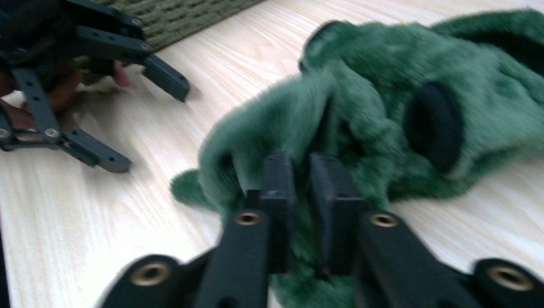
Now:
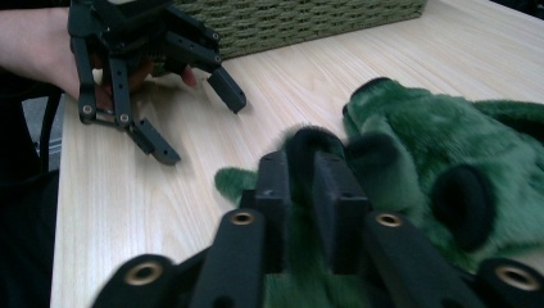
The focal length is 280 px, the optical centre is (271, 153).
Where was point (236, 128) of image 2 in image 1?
[188, 117]
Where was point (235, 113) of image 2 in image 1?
[183, 101]
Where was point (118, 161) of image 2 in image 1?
[65, 183]
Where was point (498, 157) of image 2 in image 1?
[459, 66]
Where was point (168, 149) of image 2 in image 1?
[114, 155]
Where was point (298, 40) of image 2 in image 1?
[233, 10]
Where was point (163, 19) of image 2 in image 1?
[69, 14]
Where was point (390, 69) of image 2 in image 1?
[334, 18]
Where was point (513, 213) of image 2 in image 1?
[484, 120]
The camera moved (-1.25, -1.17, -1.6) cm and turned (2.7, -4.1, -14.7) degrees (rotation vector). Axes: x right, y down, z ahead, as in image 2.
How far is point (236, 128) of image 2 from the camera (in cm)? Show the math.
Match in image 1: (188, 117)
Lens distortion: small
Without the rotation = (188, 117) rotated by (-2.7, 4.1, 14.7) degrees = (219, 114)
Shift in x = 219 − 236 = -17 px
Pixels from centre = 219 − 271 = -52 px
Depth = (focal length × move right − pixels from centre × move ahead) ÷ shift = (280 × (-1.25) − (-52) × (-1.6)) ÷ (-17) = (-350 − 83.2) ÷ (-17) = -433.2 ÷ (-17) = 25.5 cm
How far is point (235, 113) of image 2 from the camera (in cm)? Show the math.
Match in image 1: (183, 101)
Lens distortion: small
Without the rotation = (183, 101) rotated by (-2.7, 4.1, 14.7) degrees = (219, 98)
Shift in x = 219 − 235 = -16 px
Pixels from centre = 219 − 271 = -52 px
Depth = (focal length × move right − pixels from centre × move ahead) ÷ shift = (280 × (-1.25) − (-52) × (-1.6)) ÷ (-16) = (-350 − 83.2) ÷ (-16) = -433.2 ÷ (-16) = 27.1 cm
